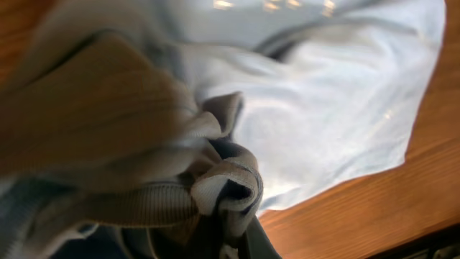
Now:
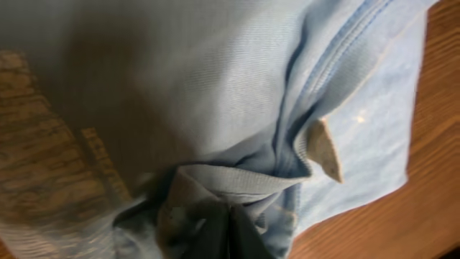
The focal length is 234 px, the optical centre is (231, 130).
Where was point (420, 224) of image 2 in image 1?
[394, 214]
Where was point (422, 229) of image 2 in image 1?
[394, 218]
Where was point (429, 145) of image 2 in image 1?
[415, 157]
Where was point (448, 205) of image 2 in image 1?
[414, 204]
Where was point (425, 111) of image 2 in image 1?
[420, 134]
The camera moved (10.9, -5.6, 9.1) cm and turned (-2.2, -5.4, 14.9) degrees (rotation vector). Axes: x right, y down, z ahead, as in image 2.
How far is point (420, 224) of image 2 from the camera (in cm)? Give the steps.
Match in image 1: (394, 214)
Lens distortion: small
Corrected for the turn = (394, 214) rotated by (2.2, 5.4, -14.9) degrees = (444, 160)
Shift in y = 160 - 224 = -64 px
Pixels from centre = 160 - 130 = 30 px
Depth = (focal length * move down - pixels from centre * move ahead) / shift = (234 * (-5.6) - 30 * 9.1) / (-64) = (-1310.4 - 273) / (-64) = -1583.4 / (-64) = 24.7 cm
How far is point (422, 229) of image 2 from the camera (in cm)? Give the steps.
Match in image 1: (394, 218)
Lens distortion: small
Corrected for the turn = (394, 218) rotated by (2.2, 5.4, -14.9) degrees = (445, 164)
Shift in y = 164 - 229 = -65 px
Pixels from centre = 164 - 130 = 34 px
Depth = (focal length * move down - pixels from centre * move ahead) / shift = (234 * (-5.6) - 34 * 9.1) / (-65) = (-1310.4 - 309.4) / (-65) = -1619.8 / (-65) = 24.9 cm
